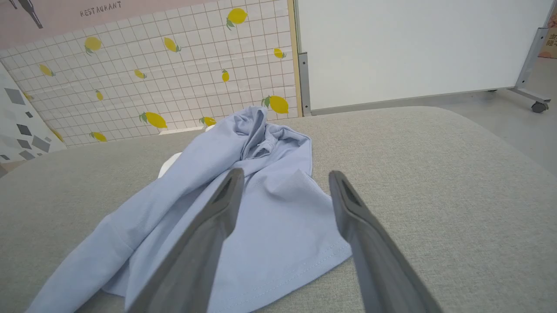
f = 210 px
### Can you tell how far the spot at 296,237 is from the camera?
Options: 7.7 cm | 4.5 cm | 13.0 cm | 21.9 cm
21.9 cm

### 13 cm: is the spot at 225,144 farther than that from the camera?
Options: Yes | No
Yes

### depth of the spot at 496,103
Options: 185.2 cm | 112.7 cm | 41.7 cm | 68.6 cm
112.7 cm

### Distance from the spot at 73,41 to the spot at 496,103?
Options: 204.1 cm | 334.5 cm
204.1 cm

